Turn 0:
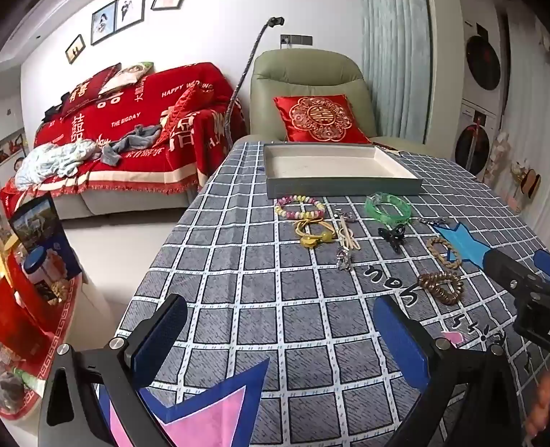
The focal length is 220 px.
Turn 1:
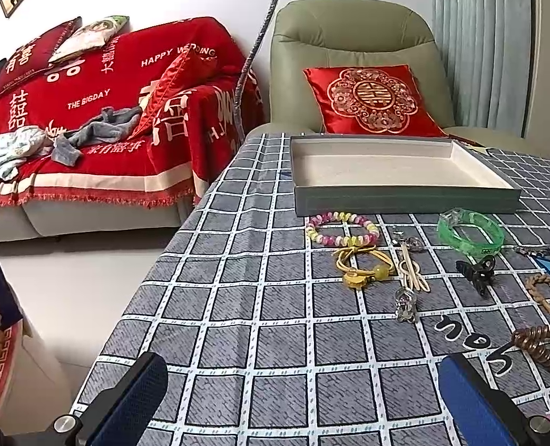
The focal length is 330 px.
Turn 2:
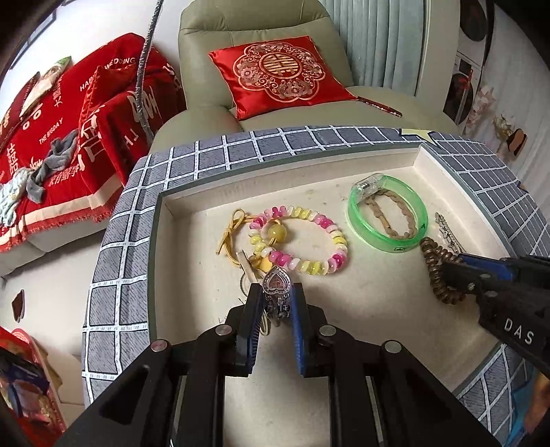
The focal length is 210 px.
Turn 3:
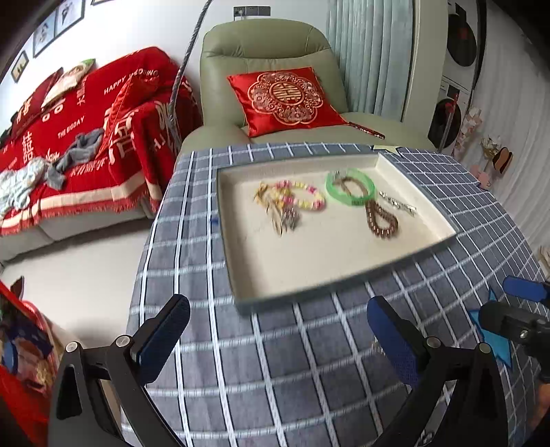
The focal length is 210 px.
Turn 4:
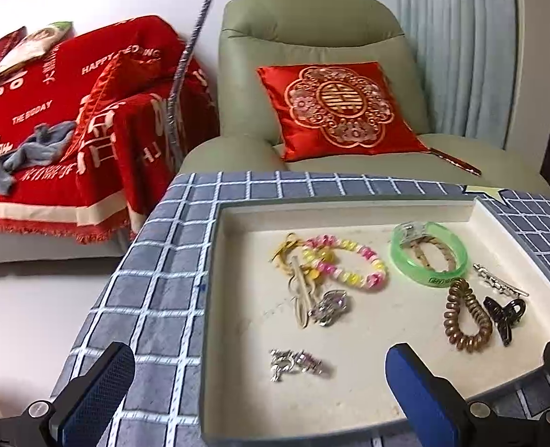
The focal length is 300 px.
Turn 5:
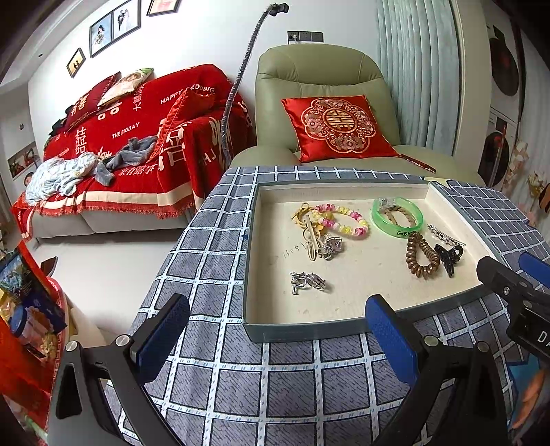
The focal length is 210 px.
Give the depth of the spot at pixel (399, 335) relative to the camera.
~7.0 cm

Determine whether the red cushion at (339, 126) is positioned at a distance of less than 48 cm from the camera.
No

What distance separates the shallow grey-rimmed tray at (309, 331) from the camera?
~13.7 cm

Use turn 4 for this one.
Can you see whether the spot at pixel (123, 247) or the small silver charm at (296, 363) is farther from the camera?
The spot at pixel (123, 247)

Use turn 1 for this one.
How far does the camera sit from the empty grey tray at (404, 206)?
~34.1 cm

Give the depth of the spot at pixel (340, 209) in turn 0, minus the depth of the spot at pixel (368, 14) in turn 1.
-82.4 cm

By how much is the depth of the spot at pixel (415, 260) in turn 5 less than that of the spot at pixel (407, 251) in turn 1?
8.0 cm

